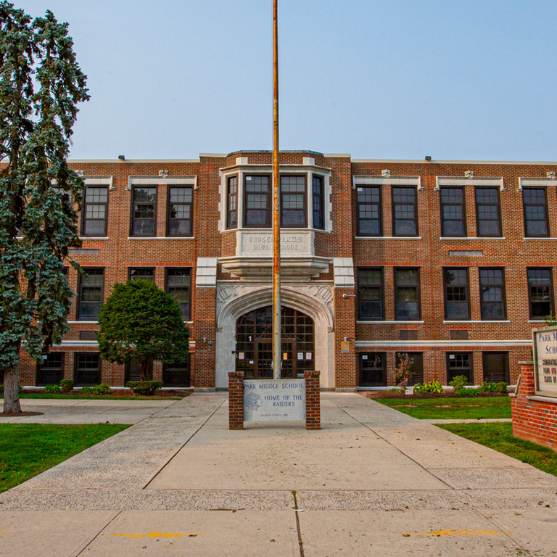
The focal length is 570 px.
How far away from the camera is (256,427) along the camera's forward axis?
12.8 meters

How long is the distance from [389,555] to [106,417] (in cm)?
1144

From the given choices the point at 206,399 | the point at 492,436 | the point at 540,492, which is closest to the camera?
the point at 540,492

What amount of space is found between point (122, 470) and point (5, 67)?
12.3 m

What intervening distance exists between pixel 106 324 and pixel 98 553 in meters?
17.0

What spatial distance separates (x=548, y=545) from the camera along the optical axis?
5047mm

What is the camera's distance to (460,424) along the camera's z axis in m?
13.3

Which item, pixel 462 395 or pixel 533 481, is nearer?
pixel 533 481

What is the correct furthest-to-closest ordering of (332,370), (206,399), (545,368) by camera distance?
1. (332,370)
2. (206,399)
3. (545,368)

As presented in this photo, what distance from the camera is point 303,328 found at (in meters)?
24.8

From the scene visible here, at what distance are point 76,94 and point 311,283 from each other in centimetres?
1209

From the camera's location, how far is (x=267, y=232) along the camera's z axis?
23625 millimetres

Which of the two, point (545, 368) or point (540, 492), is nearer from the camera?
point (540, 492)

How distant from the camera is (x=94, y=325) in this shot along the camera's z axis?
2509cm

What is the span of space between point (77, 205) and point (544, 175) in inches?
858

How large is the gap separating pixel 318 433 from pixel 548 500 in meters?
5.79

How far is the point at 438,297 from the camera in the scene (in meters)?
25.7

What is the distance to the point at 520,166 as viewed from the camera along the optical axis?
2650cm

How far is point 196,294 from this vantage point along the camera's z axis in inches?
955

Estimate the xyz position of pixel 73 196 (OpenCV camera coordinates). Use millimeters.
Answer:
(-5996, -2388, 16688)

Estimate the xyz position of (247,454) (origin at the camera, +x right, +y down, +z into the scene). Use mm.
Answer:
(-510, 2911, 9438)

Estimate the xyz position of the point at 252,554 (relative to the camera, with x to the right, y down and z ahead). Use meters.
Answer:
(-0.22, 2.36, 4.88)

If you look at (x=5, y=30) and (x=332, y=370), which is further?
(x=332, y=370)
